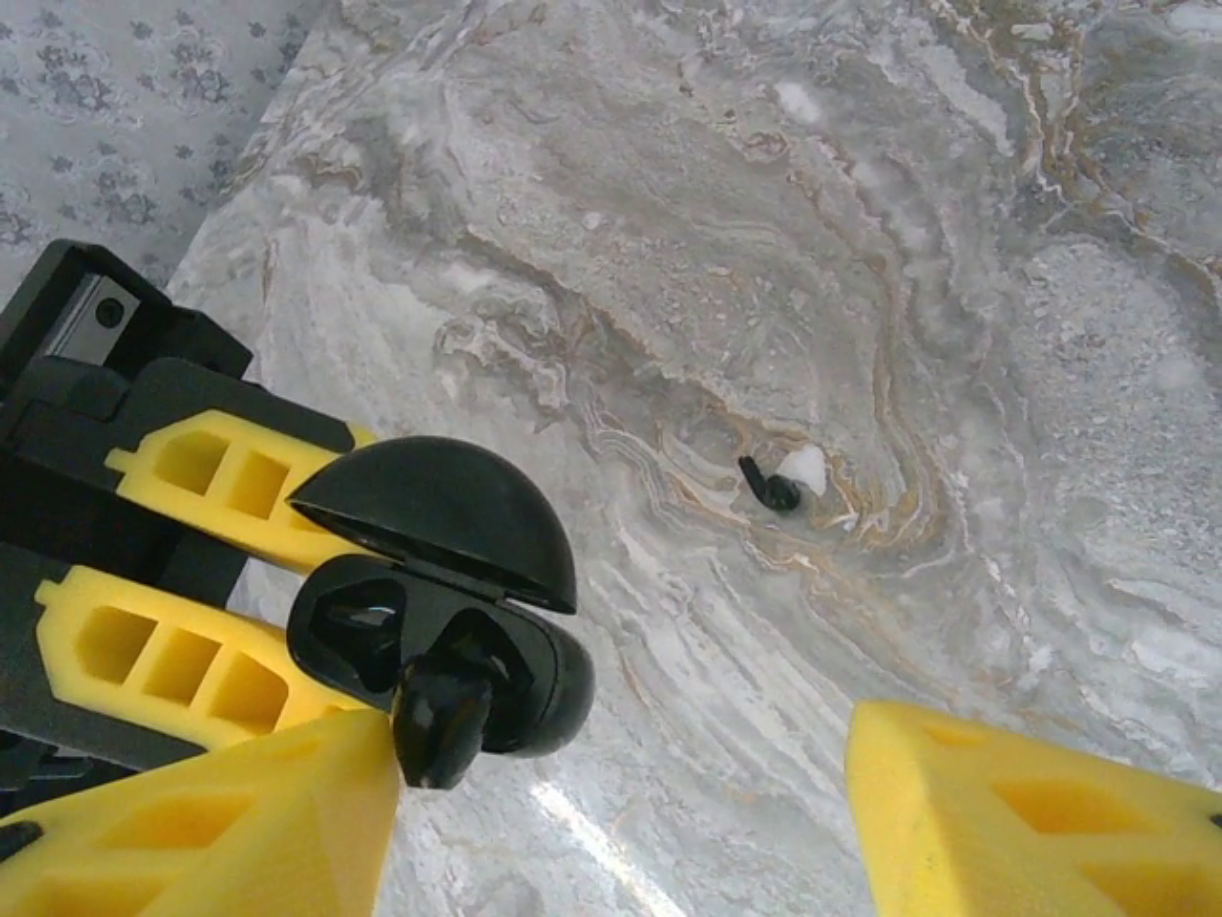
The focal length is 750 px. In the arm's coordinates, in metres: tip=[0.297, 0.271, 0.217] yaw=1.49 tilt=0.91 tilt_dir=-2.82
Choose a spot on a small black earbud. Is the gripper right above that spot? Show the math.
Small black earbud: at (774, 491)
Where the gripper would land: (886, 742)
Offset right in the image ≈ -0.027 m
Offset up in the image ≈ 0.093 m
Image right, in the arm's axes = (cos(yaw), sin(yaw)) = (cos(1.49), sin(1.49)) = (0.081, 0.997)
Image up, in the arm's axes = (-sin(yaw), cos(yaw)) = (-0.997, 0.081)
Move = offset right × image right + offset up × image up = -0.027 × (0.081, 0.997) + 0.093 × (-0.997, 0.081) = (-0.095, -0.019) m
New position = tip + move = (0.297, 0.271) + (-0.095, -0.019) = (0.202, 0.252) m
Length of the move = √((-0.095)² + (-0.019)²) = 0.097 m
Lined up (within 0.02 m)? 0.097 ≥ 0.02, so no
